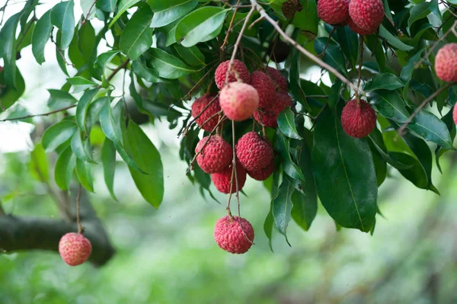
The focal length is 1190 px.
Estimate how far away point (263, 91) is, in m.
1.026
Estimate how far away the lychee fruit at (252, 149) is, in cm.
104.0
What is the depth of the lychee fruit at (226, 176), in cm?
108.7
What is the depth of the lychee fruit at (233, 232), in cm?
105.5
